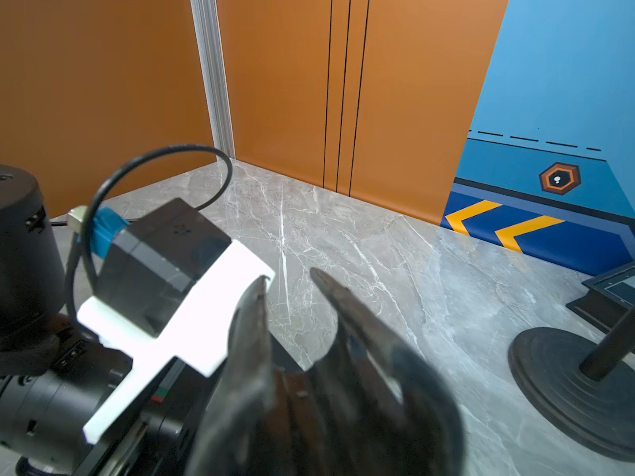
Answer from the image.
Input: Depth to pixel [446, 98], please.
A) 675 millimetres
B) 187 millimetres
C) 287 millimetres
D) 440 millimetres
Output: D
Input: What is the true 3D distance from pixel [493, 125] to pixel [29, 239]?
A) 1099 millimetres
B) 254 millimetres
C) 528 millimetres
Output: C
Input: What's the depth of pixel [88, 324] in this frame?
A) 82 millimetres
B) 287 millimetres
C) 538 millimetres
D) 153 millimetres
Output: A
Input: Measure the straight-line distance from pixel [88, 324] to pixel [139, 374].
A) 5 millimetres
B) 22 millimetres
C) 11 millimetres
Output: B
Input: How far is pixel [462, 127] from me, looking through this camera?
A) 245 millimetres
B) 445 millimetres
Output: B
Input: What's the camera depth reading for pixel [493, 125]?
A) 421 millimetres
B) 2539 millimetres
C) 766 millimetres
D) 1394 millimetres
Output: A
Input: How far into the scene is pixel [29, 239], counting from the camera?
A) 197 millimetres
B) 106 millimetres
C) 30 millimetres
D) 57 millimetres
Output: B
